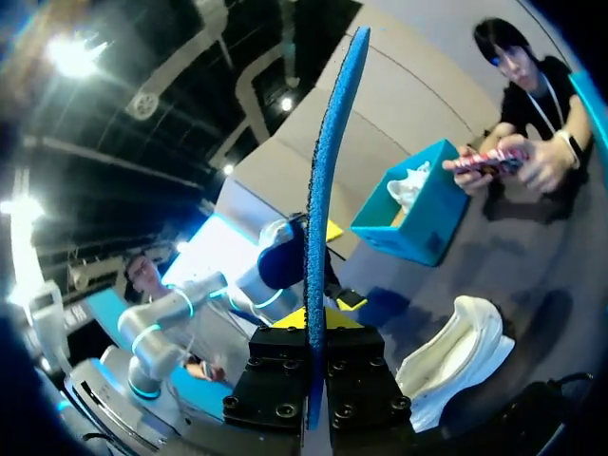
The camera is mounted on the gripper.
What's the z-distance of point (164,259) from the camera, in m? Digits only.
5.06
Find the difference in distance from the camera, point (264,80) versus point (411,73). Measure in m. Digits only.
2.38
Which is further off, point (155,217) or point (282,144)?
point (155,217)
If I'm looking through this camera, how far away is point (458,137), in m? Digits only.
1.57
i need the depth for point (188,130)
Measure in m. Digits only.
3.27
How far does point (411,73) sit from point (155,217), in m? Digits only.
5.95
